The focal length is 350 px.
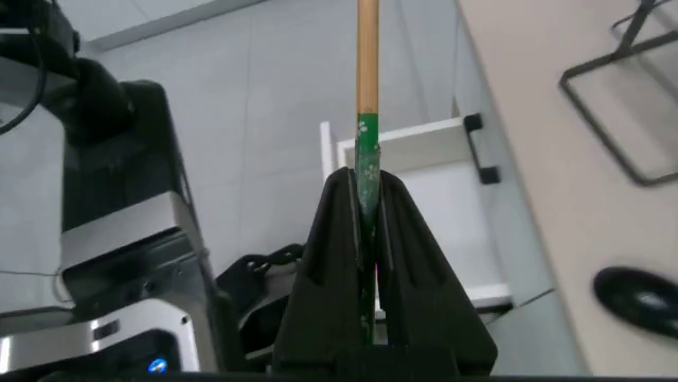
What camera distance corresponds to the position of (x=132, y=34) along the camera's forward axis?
1.974 m

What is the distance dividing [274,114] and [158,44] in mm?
1034

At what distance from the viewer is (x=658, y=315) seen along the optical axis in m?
0.220

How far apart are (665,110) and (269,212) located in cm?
116.9

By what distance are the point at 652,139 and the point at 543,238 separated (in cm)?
12.1

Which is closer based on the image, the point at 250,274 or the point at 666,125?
the point at 666,125

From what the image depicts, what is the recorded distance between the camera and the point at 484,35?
36.4cm

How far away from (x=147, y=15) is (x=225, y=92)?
2.352 feet

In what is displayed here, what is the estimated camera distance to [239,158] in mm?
1459

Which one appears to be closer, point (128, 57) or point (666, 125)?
point (666, 125)

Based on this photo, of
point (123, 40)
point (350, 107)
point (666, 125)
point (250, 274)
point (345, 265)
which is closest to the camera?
point (345, 265)

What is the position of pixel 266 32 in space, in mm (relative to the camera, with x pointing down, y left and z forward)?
(-765, 340, 1692)

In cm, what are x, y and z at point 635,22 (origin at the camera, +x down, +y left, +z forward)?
(-13.3, -24.0, 27.6)

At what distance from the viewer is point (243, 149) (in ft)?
4.826

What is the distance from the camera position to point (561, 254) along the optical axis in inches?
10.46

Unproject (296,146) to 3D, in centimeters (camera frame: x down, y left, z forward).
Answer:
(-16.7, 15.9, 138.1)

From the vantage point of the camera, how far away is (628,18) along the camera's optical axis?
0.335 m

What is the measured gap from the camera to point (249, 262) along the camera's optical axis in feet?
3.215

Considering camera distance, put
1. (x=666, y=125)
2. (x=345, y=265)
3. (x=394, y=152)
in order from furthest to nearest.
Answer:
(x=394, y=152)
(x=666, y=125)
(x=345, y=265)

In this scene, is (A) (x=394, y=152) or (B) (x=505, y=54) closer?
(B) (x=505, y=54)

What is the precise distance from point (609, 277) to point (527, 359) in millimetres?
281

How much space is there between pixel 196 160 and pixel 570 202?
150.8 centimetres

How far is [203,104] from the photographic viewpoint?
1654 millimetres
